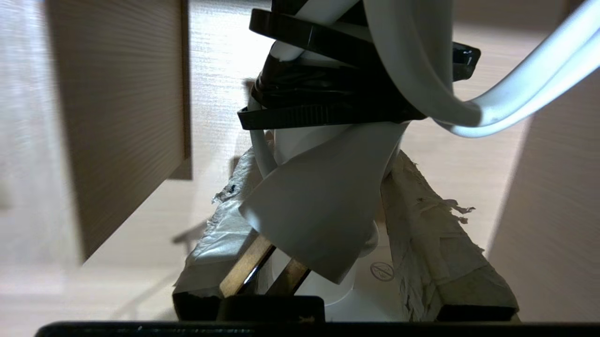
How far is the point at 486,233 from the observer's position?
0.419m

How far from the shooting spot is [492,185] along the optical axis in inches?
15.42

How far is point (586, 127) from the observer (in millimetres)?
292

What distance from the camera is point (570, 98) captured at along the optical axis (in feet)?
0.999
